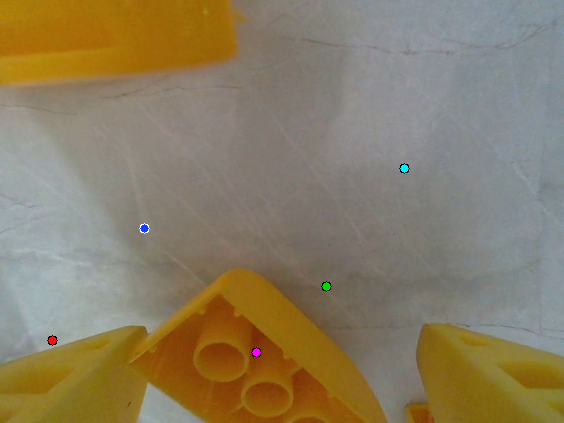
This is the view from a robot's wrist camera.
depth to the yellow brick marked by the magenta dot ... 83 mm
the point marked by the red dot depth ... 105 mm
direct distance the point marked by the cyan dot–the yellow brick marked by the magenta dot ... 57 mm
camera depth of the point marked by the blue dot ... 91 mm
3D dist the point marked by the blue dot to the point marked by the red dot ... 51 mm
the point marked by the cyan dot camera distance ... 85 mm
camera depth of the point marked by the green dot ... 97 mm
